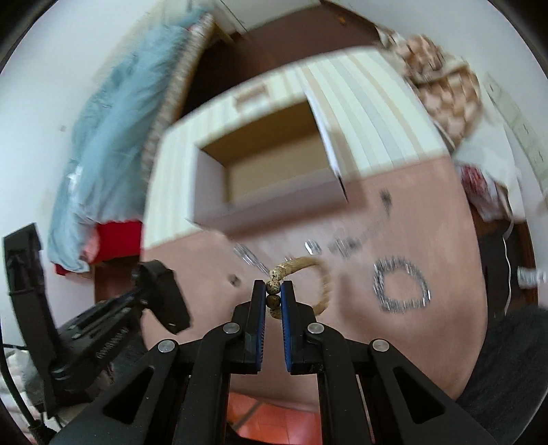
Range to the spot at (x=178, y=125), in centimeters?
45.9cm

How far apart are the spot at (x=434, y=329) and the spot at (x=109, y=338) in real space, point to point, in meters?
0.281m

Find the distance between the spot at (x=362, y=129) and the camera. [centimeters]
24.0cm

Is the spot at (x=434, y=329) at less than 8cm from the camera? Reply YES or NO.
NO

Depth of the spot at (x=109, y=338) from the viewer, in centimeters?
9.3cm

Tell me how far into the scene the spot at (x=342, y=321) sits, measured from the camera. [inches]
8.0in

